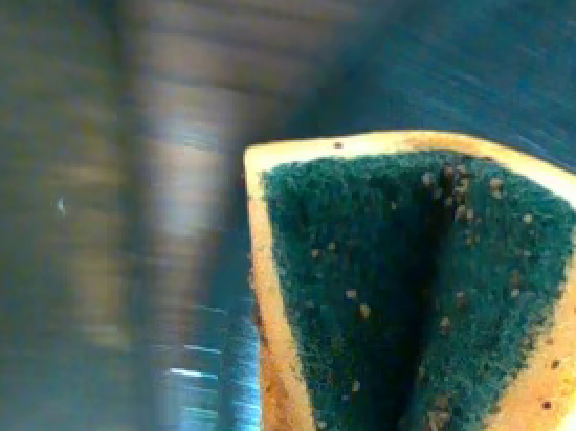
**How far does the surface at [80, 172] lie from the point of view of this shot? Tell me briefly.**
8.3 in, roughly.

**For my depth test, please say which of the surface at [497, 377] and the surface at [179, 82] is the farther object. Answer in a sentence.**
The surface at [179, 82] is further.

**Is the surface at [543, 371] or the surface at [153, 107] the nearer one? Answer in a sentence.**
The surface at [543, 371] is in front.

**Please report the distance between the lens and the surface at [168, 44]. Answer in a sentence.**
I'd say 8.5 in.

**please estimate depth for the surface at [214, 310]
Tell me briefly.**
Roughly 8.6 in.

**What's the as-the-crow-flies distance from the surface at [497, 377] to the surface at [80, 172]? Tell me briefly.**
Around 6.4 in.

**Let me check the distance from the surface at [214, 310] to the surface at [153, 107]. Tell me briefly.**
Looks like 2.5 in.

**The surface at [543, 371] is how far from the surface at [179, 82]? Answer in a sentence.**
I get 6.4 in.

